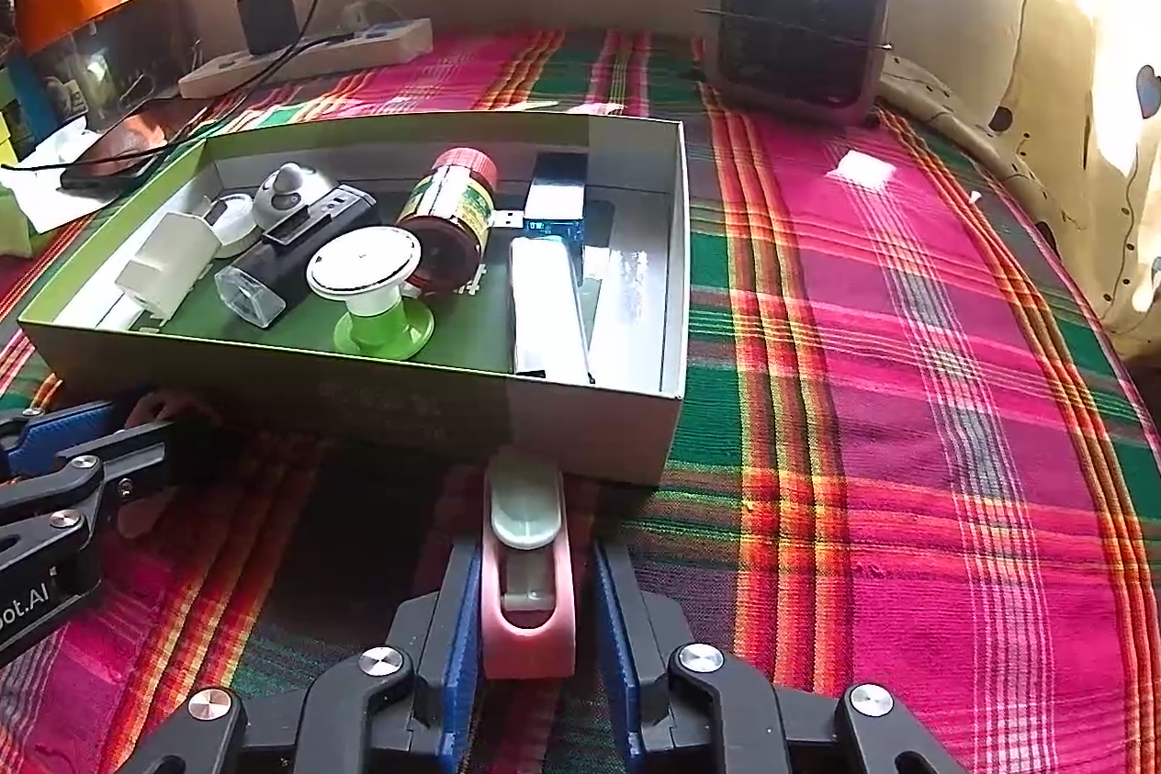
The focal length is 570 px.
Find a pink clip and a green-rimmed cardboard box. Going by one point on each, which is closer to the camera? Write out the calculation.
Pink clip: at (543, 650), depth ≈ 10.1 cm
Green-rimmed cardboard box: at (456, 401), depth ≈ 13.0 cm
Depths: 10.1 < 13.0
Closer: pink clip
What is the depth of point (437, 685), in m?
0.07
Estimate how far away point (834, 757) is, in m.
0.06
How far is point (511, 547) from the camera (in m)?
0.11
